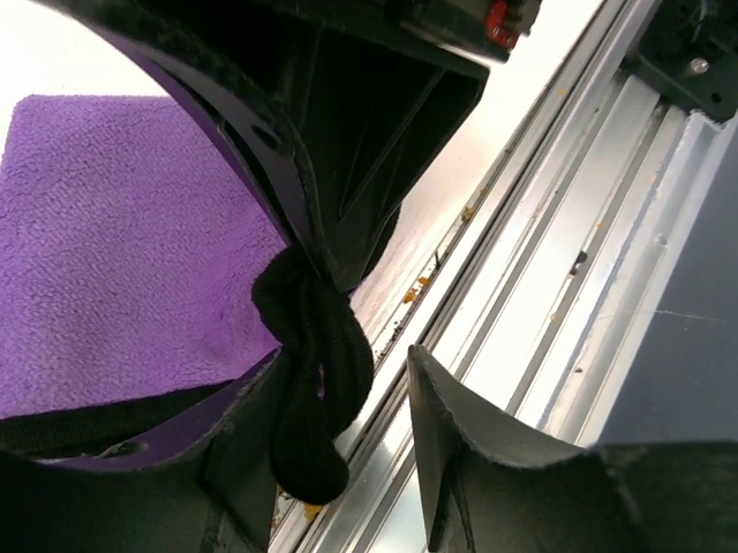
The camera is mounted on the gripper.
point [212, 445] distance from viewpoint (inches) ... 2.9
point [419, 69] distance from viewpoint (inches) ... 4.1
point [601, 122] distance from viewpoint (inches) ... 9.6
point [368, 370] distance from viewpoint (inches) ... 5.8
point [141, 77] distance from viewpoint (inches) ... 7.8
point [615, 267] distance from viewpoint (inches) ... 8.9
